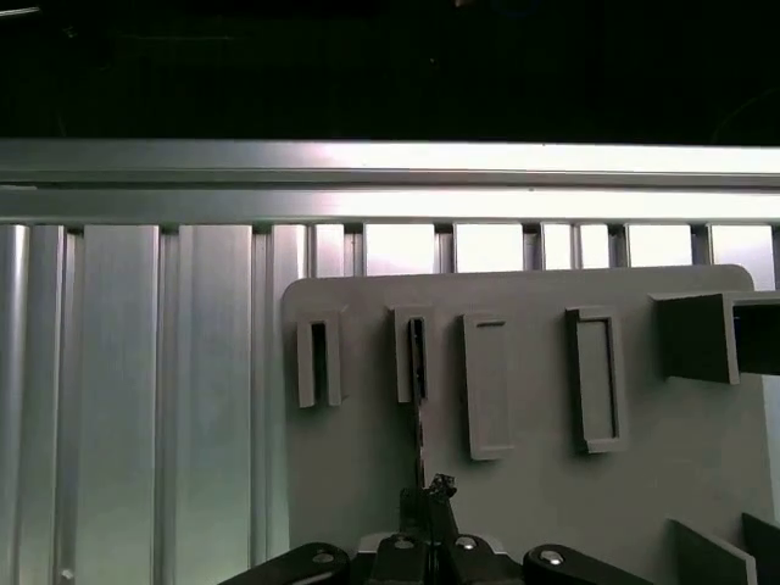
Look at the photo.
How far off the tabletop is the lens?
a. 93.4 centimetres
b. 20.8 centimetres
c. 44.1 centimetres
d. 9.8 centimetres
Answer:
b
